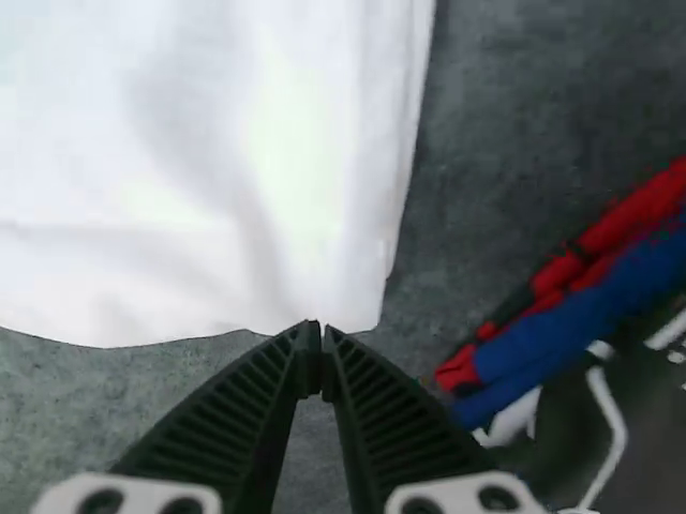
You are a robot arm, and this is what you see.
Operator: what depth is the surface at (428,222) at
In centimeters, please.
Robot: 16.9 centimeters
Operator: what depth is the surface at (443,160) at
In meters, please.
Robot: 0.162 meters
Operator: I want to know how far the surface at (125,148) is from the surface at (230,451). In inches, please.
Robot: 4.4 inches
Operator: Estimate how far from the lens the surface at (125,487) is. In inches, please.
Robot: 2.8 inches
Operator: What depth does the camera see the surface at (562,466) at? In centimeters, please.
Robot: 14.2 centimeters
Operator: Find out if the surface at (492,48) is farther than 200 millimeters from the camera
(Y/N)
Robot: N
